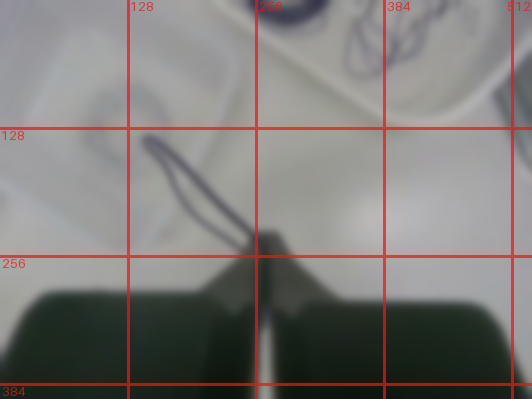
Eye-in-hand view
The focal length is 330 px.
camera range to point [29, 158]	43.3 cm
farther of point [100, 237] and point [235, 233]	Point [235, 233]
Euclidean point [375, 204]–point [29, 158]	46.2 cm
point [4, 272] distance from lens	49.1 cm
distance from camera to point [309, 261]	41.2 cm
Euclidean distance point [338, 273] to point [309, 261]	4.0 cm
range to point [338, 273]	40.3 cm
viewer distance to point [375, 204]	40.4 cm
